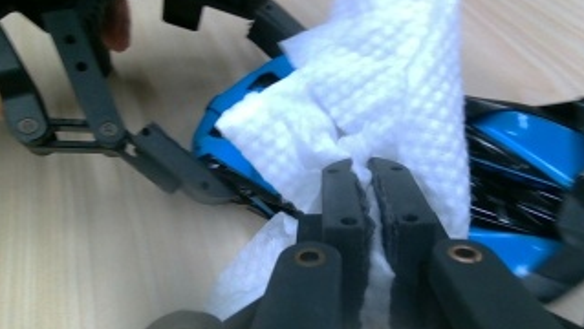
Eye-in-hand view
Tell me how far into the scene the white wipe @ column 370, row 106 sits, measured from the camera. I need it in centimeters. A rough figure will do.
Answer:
It's 11 cm away.
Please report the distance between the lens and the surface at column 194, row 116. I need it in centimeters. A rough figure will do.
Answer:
The camera is 20 cm from the surface at column 194, row 116.
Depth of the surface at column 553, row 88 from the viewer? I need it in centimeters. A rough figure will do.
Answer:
Maybe 15 cm.
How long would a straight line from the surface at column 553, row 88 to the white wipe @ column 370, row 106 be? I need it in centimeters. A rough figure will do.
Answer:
They're about 10 cm apart.
